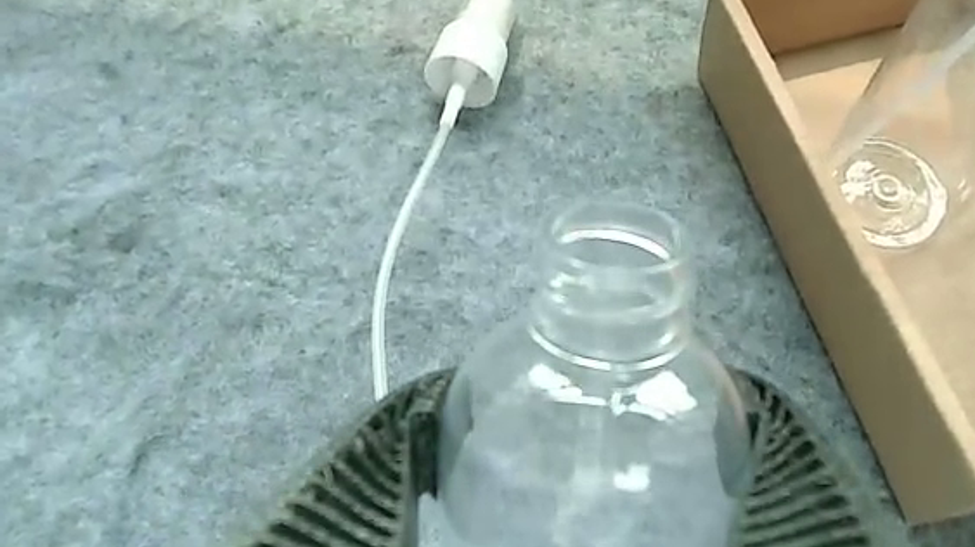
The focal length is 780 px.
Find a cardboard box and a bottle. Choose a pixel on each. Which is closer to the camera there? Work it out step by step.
Cardboard box: pixel (802, 23), depth ≈ 25.4 cm
Bottle: pixel (648, 482), depth ≈ 11.3 cm
Depths: 11.3 < 25.4
Answer: bottle
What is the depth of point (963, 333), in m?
0.221
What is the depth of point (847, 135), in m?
0.232
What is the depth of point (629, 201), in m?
0.236
